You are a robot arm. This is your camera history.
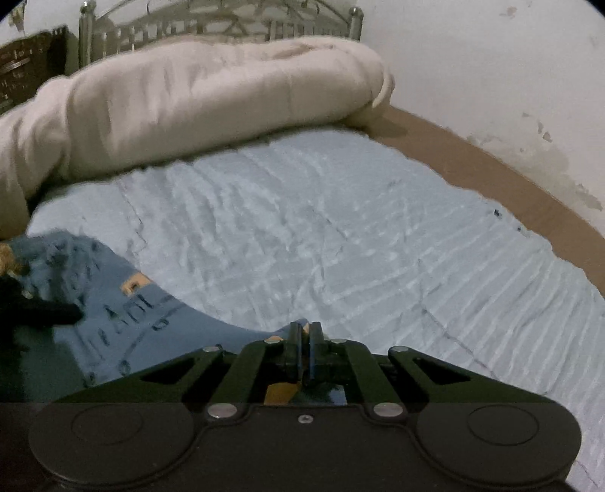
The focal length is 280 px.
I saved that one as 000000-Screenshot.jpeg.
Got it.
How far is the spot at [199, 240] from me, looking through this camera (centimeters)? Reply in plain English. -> The distance from the camera to the spot at [199, 240] is 25.8 cm.
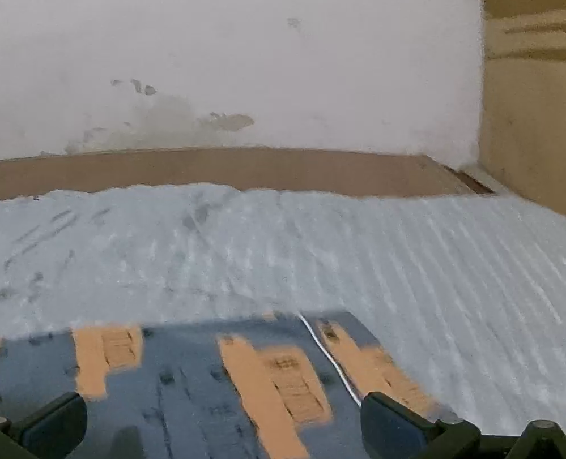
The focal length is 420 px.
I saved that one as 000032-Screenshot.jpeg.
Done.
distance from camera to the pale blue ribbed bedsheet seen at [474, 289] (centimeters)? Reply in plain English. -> The camera depth at the pale blue ribbed bedsheet seen at [474, 289] is 31.5 cm.
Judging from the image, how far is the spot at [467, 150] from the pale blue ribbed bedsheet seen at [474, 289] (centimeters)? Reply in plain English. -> The spot at [467, 150] and the pale blue ribbed bedsheet seen at [474, 289] are 109.3 cm apart.
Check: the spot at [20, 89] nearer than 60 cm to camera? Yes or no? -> No
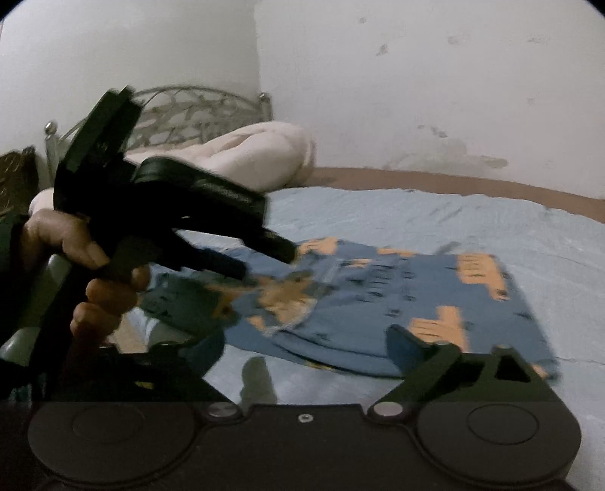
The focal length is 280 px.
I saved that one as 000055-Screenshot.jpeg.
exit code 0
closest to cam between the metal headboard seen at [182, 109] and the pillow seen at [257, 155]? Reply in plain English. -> Comparing the metal headboard seen at [182, 109] with the pillow seen at [257, 155], the nearer to the camera is the pillow.
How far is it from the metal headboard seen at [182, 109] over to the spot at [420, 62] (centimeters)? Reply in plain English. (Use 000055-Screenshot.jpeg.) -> The distance from the metal headboard seen at [182, 109] to the spot at [420, 62] is 135.4 cm.
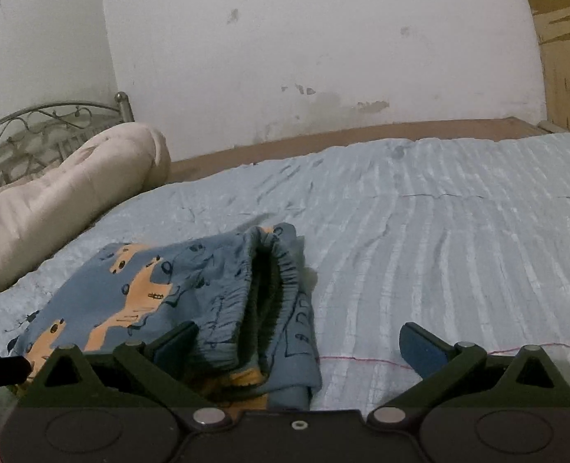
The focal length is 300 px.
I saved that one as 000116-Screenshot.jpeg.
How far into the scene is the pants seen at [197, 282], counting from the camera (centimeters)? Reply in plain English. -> In this image, the depth of the pants seen at [197, 282] is roughly 18.6 cm.
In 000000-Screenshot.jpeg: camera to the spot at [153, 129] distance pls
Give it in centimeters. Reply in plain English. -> The distance between the lens and the spot at [153, 129] is 35.8 cm.
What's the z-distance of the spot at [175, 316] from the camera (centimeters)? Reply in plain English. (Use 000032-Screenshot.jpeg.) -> The spot at [175, 316] lies at roughly 27.4 cm from the camera.
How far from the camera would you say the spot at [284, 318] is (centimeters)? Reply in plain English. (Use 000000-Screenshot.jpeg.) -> Measured from the camera, the spot at [284, 318] is 20.4 cm away.
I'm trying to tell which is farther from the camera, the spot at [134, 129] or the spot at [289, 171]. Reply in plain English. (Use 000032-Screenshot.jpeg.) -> Between the spot at [134, 129] and the spot at [289, 171], the more distant from the lens is the spot at [134, 129].
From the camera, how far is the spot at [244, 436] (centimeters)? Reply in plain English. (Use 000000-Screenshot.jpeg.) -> The z-distance from the camera to the spot at [244, 436] is 4.7 cm.
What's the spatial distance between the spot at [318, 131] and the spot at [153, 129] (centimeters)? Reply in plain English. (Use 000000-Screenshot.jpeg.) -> Measured point to point, the spot at [318, 131] and the spot at [153, 129] are 34.5 cm apart.
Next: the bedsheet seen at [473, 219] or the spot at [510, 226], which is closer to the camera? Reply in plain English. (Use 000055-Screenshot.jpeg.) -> Comparing the bedsheet seen at [473, 219] with the spot at [510, 226], the nearer to the camera is the spot at [510, 226].
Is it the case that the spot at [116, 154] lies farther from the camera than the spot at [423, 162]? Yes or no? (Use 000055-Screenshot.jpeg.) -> No
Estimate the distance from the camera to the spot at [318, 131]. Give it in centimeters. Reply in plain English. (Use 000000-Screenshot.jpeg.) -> From where the picture was taken, the spot at [318, 131] is about 56.8 cm away.
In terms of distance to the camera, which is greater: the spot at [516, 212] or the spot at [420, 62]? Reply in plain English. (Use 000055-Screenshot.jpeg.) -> Given the spot at [516, 212] and the spot at [420, 62], the farther one from the lens is the spot at [420, 62].
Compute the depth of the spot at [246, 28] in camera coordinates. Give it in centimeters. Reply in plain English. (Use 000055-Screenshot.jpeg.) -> The spot at [246, 28] has a depth from the camera of 152.7 cm.
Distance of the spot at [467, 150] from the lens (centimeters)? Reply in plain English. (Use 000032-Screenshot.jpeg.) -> The spot at [467, 150] appears at a camera distance of 126.5 cm.
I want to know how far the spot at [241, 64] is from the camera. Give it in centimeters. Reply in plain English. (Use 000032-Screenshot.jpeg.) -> Measured from the camera, the spot at [241, 64] is 126.2 cm away.
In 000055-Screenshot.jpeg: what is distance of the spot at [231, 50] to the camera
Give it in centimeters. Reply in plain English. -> The spot at [231, 50] sits 150.4 cm from the camera.
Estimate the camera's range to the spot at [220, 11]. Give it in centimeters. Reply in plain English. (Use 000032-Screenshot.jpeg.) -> The distance between the lens and the spot at [220, 11] is 120.7 cm.
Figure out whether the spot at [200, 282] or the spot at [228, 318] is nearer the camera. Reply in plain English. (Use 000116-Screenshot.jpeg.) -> When the spot at [228, 318] and the spot at [200, 282] are compared by distance to the camera, the closer is the spot at [228, 318].
